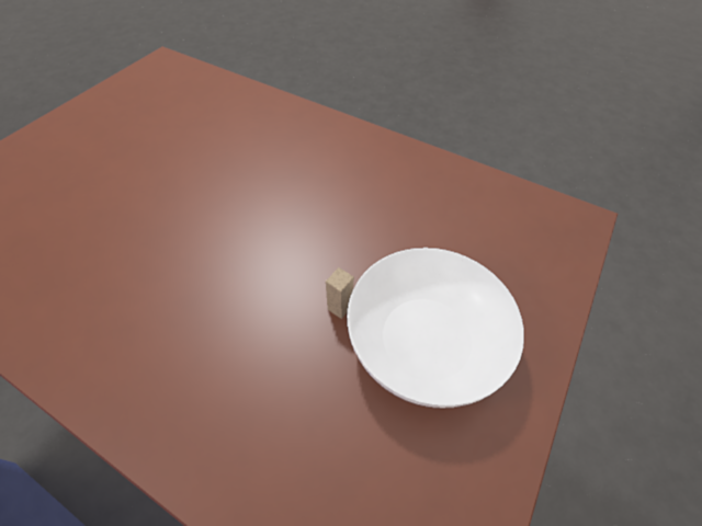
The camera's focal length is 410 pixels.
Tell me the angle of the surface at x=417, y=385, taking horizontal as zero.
32 deg
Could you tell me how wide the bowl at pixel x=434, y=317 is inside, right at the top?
20.0 centimeters
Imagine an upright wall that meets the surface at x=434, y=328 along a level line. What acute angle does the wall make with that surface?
90 deg
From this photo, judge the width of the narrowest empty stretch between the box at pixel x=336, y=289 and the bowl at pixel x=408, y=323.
0.5 centimeters
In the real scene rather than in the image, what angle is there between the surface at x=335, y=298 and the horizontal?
90 deg
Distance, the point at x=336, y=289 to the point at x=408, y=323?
11.3 centimeters
